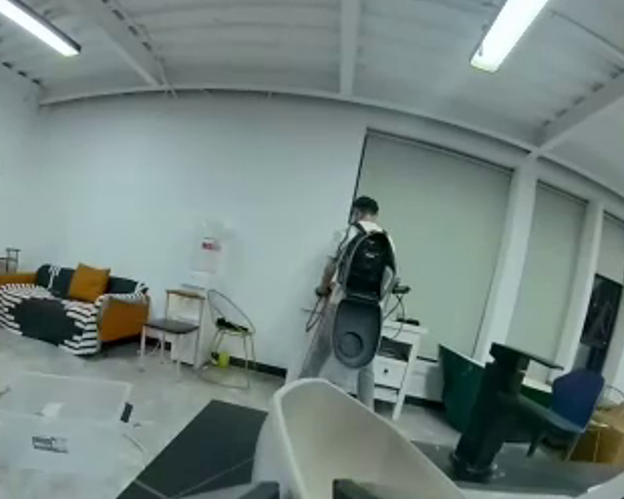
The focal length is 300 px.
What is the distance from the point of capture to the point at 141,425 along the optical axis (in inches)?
54.25

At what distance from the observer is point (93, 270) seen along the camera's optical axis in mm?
2806

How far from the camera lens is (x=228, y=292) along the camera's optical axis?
2.849 m

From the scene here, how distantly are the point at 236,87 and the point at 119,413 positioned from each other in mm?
2953

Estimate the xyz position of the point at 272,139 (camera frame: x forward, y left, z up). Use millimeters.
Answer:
(3048, 377, 1091)

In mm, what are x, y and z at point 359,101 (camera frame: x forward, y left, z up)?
(2848, -433, 1393)

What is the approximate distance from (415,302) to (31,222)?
4623mm

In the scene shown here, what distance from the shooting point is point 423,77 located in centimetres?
258.1

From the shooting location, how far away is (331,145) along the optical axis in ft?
9.872

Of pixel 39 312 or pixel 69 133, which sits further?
pixel 69 133

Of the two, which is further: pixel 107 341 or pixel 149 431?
pixel 107 341

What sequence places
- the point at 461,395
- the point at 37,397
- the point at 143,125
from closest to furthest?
the point at 37,397, the point at 461,395, the point at 143,125

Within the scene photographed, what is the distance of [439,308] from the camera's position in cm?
282.6

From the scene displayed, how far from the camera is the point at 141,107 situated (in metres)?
3.206

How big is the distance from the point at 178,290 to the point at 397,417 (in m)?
2.168

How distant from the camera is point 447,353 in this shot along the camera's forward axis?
8.195 feet

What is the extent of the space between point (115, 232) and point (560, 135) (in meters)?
4.375

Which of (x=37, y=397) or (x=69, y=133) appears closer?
(x=37, y=397)

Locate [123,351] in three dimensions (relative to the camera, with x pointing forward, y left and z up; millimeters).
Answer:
(2450, 1780, -872)

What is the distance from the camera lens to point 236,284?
2.854 metres

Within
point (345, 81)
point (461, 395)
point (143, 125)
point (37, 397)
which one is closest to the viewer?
point (37, 397)

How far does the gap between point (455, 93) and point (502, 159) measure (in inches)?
32.80

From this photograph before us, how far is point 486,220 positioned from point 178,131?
3275mm
